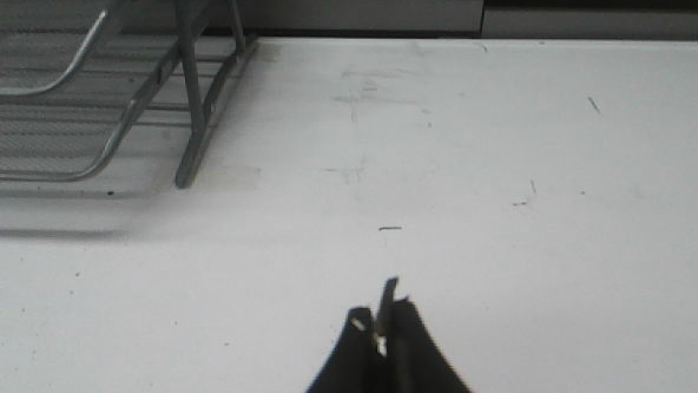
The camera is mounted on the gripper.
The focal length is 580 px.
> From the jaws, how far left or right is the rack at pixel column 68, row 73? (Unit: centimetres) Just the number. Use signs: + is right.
-17.1
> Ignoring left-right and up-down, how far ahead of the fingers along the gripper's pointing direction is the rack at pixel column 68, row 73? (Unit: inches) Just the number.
8.8
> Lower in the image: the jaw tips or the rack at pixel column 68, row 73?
the jaw tips
